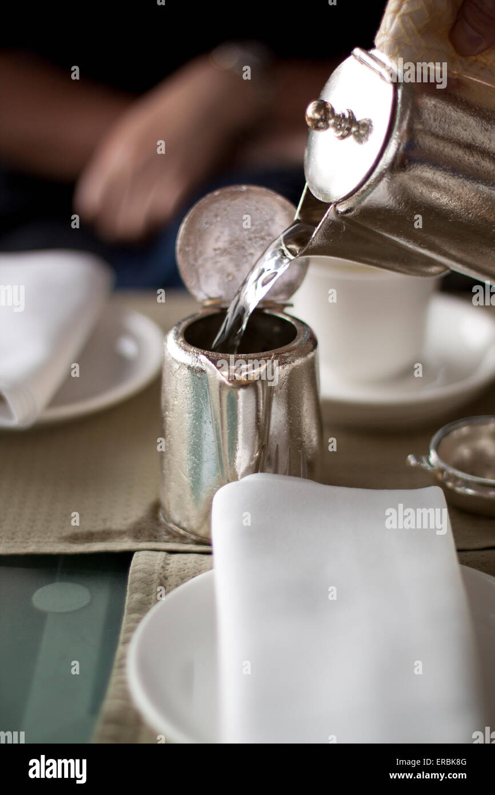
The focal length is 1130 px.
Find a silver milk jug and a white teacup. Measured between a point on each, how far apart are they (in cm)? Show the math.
Silver milk jug: pixel (234, 386), depth ≈ 51.8 cm
White teacup: pixel (364, 317), depth ≈ 68.9 cm
Difference across the image ≈ 8.9 cm
Depth difference = 68.9 - 51.8 = 17.1 cm
Straight-line distance = √(difference across the image² + depth difference²) = √(8.9² + 17.1²) = 19.3 cm
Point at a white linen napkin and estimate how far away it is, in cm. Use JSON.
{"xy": [341, 617], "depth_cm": 44.2}
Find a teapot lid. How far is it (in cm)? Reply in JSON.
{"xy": [348, 126], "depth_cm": 48.6}
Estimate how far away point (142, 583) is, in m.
0.521
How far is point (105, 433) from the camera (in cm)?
67.3
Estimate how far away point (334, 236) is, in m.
0.518
